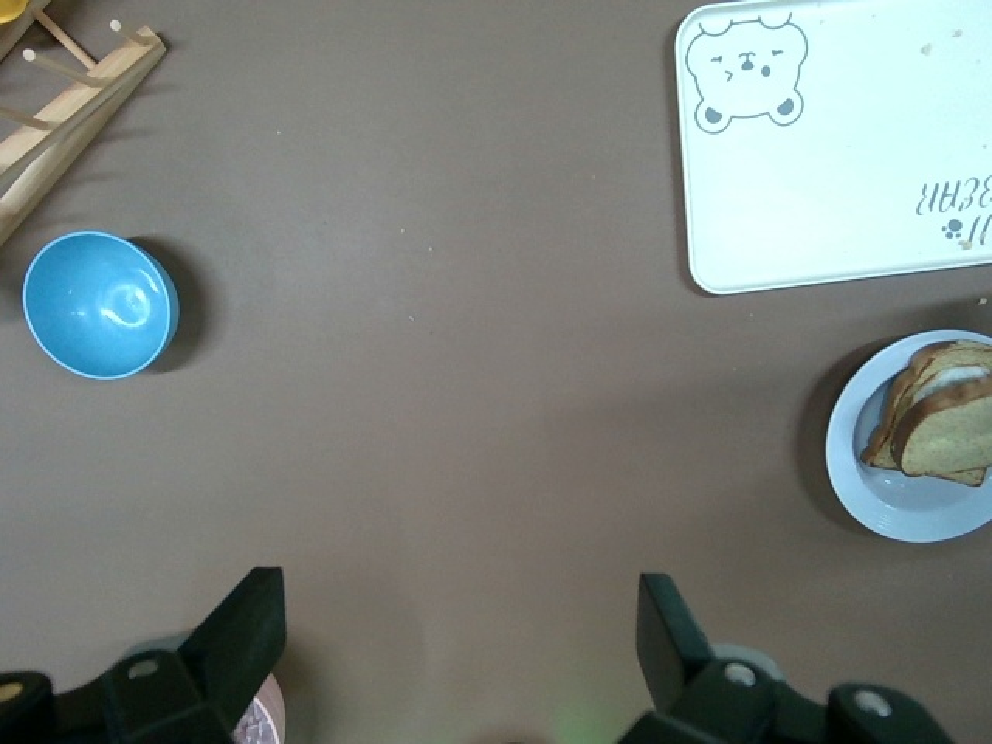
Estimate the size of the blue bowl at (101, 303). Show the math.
Real size ~ 13.1 cm
Edges: (49, 354), (147, 255)
Size in pixels = sqrt((147 - 49)**2 + (354 - 255)**2) = 139 px
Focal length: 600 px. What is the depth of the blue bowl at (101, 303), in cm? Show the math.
Distance = focal length * real size / size in pixels = 600 * 13.1 / 139 = 56.5 cm
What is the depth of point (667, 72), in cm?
56.8
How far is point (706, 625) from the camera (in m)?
0.66
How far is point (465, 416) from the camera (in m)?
0.62
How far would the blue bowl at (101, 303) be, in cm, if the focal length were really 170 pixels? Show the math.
Distance = focal length * real size / size in pixels = 170 * 13.1 / 139 = 16.0 cm
